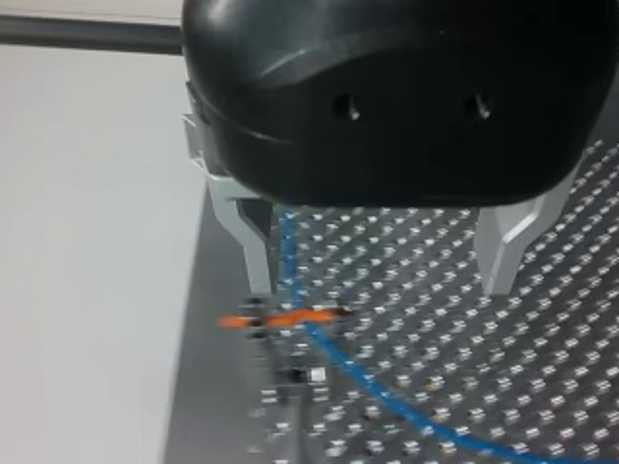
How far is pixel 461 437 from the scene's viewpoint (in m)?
0.317

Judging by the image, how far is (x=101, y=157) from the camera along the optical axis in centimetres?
49.0

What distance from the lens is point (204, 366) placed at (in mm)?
348

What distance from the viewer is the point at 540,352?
14.10 inches

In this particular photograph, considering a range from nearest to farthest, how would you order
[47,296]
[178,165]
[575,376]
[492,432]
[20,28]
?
[492,432], [575,376], [47,296], [178,165], [20,28]

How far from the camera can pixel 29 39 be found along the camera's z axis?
2.056ft

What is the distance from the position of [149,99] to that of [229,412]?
331mm

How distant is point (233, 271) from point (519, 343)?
19.0 cm

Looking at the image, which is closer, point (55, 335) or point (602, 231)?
point (55, 335)

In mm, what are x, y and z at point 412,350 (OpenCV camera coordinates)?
(64, 73, 357)

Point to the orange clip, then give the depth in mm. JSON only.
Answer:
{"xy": [283, 318], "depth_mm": 183}

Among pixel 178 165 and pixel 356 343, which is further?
pixel 178 165

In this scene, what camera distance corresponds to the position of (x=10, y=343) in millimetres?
360

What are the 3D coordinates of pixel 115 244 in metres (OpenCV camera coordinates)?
(-0.135, 0.009, 0.417)

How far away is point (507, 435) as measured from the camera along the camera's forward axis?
0.323 meters

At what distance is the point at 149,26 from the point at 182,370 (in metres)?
0.419

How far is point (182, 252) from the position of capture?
0.413 m

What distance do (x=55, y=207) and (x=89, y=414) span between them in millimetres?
178
